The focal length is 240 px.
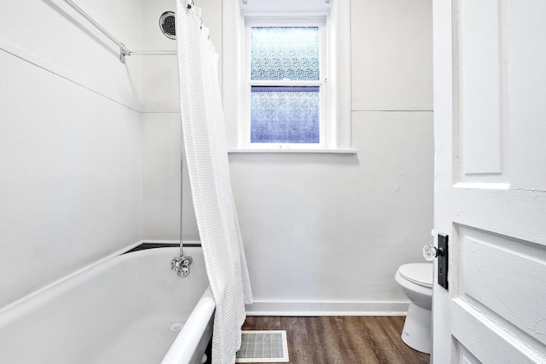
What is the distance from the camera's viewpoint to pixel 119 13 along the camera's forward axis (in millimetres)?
1539

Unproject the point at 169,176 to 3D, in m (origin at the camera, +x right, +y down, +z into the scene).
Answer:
(-0.78, -0.04, 1.78)

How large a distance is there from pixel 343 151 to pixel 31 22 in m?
1.73

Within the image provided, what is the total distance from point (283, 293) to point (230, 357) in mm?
713

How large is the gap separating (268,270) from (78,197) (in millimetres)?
1231

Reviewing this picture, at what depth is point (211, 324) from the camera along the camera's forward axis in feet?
3.43

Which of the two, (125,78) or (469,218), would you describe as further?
(125,78)

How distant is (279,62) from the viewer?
6.27ft

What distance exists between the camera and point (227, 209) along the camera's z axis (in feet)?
4.25

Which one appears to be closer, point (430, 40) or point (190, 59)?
point (190, 59)

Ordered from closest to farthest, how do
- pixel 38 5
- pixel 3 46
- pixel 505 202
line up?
1. pixel 505 202
2. pixel 3 46
3. pixel 38 5

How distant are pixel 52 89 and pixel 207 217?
2.97 ft

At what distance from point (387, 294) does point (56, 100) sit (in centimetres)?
227

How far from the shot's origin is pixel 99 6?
1372 millimetres

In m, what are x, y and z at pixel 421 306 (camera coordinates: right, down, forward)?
(0.86, 0.72, 1.36)

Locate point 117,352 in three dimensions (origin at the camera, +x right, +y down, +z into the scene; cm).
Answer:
(-76, 83, 116)

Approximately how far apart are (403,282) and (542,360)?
1066mm

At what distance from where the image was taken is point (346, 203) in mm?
1720

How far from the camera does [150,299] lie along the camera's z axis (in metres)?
1.45

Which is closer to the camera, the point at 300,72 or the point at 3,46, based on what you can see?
the point at 3,46

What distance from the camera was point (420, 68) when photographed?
5.64 ft

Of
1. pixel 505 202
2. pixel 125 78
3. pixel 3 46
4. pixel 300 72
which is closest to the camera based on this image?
pixel 505 202

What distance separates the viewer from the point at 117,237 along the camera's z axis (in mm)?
1506
